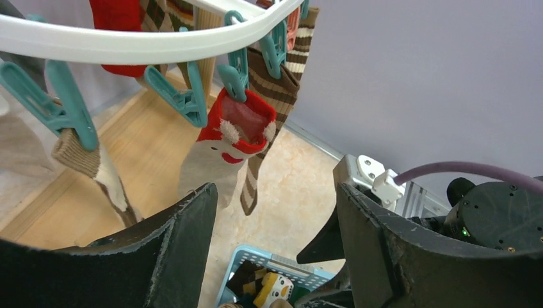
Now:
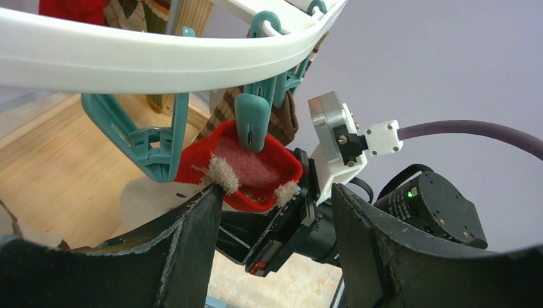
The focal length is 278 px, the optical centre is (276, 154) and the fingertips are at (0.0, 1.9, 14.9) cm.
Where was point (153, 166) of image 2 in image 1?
[190, 114]
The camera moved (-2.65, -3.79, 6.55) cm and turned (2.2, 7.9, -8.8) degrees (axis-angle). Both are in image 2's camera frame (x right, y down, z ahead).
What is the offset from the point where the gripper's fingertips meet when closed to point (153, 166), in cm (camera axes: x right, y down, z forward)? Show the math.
In image 1: (190, 114)
Lens distortion: small
Corrected for the turn = (190, 114) rotated by (-2.2, -7.9, 8.8) degrees = (153, 107)
Parallax in y = 107 − 166 = -59 px
Pixels from centre = 107 − 154 = -47 px
Depth = (focal length × move down − pixels from centre × move ahead) ÷ parallax = (278 × (-3.79) − (-47) × 6.55) ÷ (-59) = (-1053.62 − (-307.85)) ÷ (-59) = -745.77 ÷ (-59) = 12.6 cm
Right of the camera = (x − centre x) × depth ÷ focal length = (153 − 276) × 12.6 ÷ 278 = -5.6 cm
Down from the camera = (y − centre y) × depth ÷ focal length = (166 − 154) × 12.6 ÷ 278 = 0.5 cm
From the fingertips = (right, down, depth) − fingertips = (-5.6, 0.5, 12.6) − (0.0, 1.9, 14.9) = (-5.6, -1.4, -2.3) cm
Would the fingertips close on that exact spot? no
